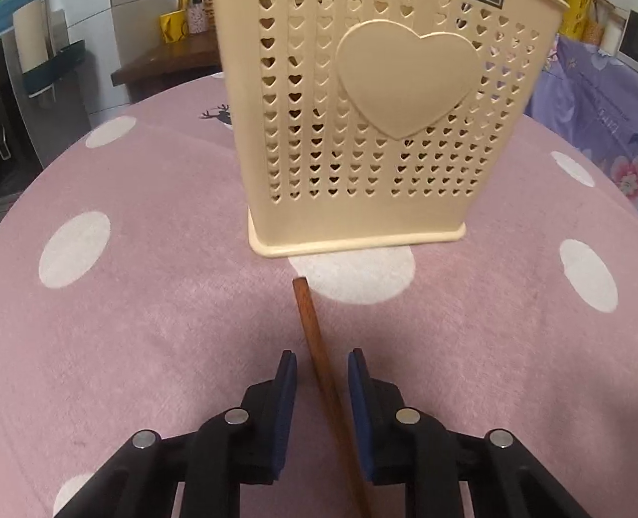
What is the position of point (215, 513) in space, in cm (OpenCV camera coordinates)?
(-2.0, 4.9, 4.2)

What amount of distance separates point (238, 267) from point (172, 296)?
39mm

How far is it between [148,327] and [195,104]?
27.8cm

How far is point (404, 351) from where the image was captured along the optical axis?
133mm

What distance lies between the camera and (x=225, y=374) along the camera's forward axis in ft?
0.404

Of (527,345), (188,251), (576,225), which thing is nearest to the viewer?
(527,345)

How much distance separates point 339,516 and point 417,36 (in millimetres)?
176

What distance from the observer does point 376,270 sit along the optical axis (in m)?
0.162

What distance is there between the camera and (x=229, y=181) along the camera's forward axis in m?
0.207

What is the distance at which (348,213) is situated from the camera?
0.497ft

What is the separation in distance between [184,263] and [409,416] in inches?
5.45

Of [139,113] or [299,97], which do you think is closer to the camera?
[299,97]

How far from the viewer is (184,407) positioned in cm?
11.2

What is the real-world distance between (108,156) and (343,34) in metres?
0.272

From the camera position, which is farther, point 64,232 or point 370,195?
point 64,232

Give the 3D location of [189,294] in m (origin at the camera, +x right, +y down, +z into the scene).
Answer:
(-0.067, 0.018, 0.148)

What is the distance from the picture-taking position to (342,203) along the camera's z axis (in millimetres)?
146

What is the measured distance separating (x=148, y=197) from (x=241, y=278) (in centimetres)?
11.0

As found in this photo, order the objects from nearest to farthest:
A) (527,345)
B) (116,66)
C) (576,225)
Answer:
(527,345)
(576,225)
(116,66)

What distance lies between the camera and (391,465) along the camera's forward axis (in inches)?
2.41

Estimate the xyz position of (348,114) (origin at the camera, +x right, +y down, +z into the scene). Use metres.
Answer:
(0.011, -0.055, 0.107)

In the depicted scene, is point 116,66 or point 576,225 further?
point 116,66

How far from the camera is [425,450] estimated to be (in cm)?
6.0
